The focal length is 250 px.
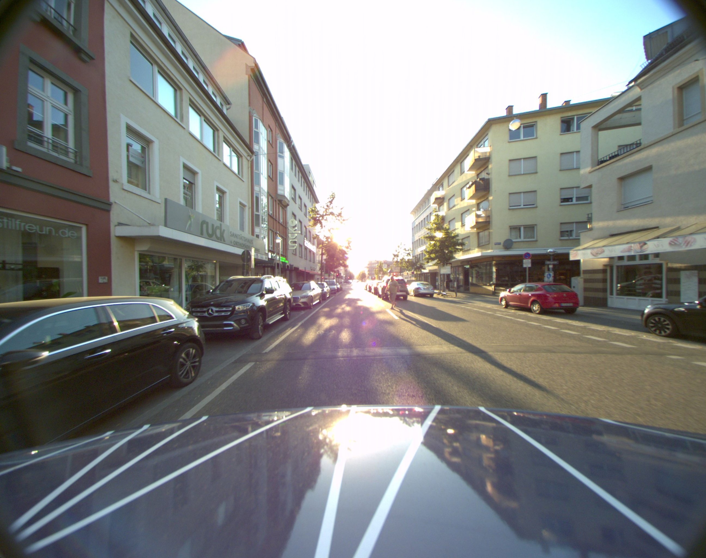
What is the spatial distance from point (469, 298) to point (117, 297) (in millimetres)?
22275

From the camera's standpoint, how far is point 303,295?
1329 centimetres

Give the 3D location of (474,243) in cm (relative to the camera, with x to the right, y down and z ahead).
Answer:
(1306, -410, 2700)

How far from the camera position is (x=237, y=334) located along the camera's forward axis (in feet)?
19.9

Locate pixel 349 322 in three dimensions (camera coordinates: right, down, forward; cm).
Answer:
(-18, 156, 959)

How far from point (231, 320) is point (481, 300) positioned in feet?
62.1

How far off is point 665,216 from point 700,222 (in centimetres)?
118

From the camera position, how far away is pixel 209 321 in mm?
5986

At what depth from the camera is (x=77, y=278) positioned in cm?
624

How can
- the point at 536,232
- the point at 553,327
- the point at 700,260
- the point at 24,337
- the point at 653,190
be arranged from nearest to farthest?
1. the point at 24,337
2. the point at 553,327
3. the point at 700,260
4. the point at 653,190
5. the point at 536,232

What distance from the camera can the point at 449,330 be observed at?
25.8ft

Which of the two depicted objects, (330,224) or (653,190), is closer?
(653,190)

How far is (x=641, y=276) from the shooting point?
38.9ft

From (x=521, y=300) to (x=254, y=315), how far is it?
1233 centimetres

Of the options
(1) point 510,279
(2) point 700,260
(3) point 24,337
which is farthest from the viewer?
(1) point 510,279

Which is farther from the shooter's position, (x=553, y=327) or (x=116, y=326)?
(x=553, y=327)

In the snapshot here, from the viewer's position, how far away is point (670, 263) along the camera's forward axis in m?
10.2

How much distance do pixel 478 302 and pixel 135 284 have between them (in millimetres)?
19249

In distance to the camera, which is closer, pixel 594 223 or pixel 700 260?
pixel 700 260

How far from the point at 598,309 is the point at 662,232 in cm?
441

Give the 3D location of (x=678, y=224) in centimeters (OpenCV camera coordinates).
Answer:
(1300, -228, 995)

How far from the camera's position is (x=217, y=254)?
11237mm

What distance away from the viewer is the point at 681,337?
6331 millimetres
